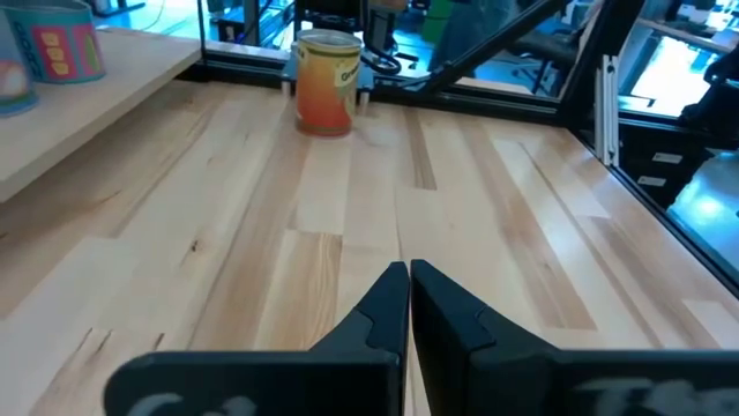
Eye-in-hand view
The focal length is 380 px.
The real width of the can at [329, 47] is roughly 6.3 cm.
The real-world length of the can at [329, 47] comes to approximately 10.6 cm.
